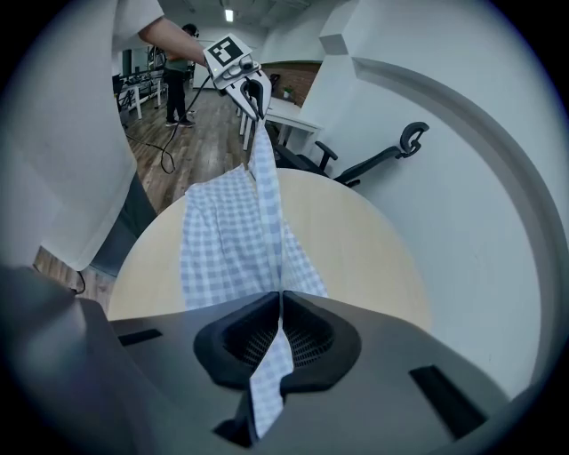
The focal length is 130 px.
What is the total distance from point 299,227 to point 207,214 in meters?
0.216

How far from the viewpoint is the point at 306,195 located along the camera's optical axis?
1.359 feet

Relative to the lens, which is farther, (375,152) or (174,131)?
(174,131)

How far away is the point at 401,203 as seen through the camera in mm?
706

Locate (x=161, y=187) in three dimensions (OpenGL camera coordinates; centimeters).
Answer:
(-119.3, 37.5, -104.1)

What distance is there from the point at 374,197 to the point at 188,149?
7.080 feet

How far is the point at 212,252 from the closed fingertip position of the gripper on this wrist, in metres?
0.176

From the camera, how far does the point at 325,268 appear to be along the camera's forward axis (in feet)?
0.965

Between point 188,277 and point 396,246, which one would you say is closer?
point 188,277

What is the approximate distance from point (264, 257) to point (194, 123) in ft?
9.449

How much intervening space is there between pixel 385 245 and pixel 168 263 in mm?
634

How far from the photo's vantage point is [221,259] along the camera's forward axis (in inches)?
9.12

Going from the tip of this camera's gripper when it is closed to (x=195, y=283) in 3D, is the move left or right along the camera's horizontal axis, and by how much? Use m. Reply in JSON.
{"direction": "left", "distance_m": 0.140}

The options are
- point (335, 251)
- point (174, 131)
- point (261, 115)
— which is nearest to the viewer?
point (261, 115)

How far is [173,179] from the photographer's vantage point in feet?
3.737

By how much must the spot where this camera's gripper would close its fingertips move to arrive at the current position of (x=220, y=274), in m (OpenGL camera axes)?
(-0.100, -0.033, -0.111)

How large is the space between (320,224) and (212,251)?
10.84 inches

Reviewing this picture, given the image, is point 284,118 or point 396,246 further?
point 284,118

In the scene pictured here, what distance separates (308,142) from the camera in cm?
115.4

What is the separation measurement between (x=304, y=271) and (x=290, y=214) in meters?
0.148

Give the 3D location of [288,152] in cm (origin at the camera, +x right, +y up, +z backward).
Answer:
(3.9, 43.4, -73.6)

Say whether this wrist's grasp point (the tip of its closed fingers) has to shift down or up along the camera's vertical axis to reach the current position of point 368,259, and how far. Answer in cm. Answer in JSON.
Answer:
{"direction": "down", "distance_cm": 4.8}

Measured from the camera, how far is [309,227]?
1.126 feet

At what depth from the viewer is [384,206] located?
0.816 metres

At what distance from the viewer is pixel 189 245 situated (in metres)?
0.224

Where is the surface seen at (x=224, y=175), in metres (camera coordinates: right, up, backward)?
(-0.159, 0.139, -0.343)

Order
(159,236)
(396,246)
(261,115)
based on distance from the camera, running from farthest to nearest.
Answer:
(396,246) → (261,115) → (159,236)
